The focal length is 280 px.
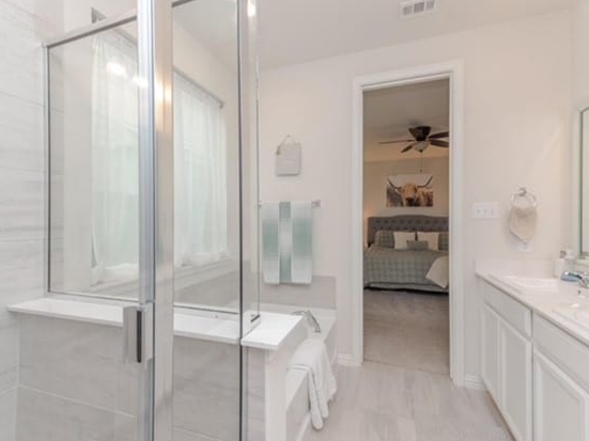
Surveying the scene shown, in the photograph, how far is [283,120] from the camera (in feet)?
7.08

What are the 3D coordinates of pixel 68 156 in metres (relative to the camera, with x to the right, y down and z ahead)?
(-0.92, -0.26, 1.22)

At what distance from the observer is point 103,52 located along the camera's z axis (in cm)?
123

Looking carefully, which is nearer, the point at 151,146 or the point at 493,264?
the point at 151,146

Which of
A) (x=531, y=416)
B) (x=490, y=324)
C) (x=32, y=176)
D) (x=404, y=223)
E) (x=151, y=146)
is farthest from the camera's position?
(x=404, y=223)

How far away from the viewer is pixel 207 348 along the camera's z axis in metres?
0.85

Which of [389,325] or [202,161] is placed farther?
[389,325]

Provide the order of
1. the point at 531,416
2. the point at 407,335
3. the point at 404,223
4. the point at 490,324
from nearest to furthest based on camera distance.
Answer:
the point at 531,416 → the point at 490,324 → the point at 407,335 → the point at 404,223

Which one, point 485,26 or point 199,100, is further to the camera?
point 485,26

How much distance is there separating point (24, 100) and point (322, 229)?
5.36 feet

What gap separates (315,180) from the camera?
6.85 feet

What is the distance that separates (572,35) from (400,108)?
148 centimetres

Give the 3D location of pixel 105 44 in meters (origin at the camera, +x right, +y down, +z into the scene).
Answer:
(-0.78, -0.73, 1.22)

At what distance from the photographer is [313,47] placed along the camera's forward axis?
1.93m

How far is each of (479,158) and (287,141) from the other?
131 centimetres

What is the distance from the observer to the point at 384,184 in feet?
15.6

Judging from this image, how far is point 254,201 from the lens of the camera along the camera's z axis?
97 cm

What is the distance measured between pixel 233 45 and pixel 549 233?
1926 millimetres

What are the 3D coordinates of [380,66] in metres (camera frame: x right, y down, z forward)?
(0.60, -1.07, 1.92)

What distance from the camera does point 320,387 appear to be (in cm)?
120

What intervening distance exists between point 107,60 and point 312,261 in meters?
1.58

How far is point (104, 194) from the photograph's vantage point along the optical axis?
3.85 feet

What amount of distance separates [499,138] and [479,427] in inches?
59.9
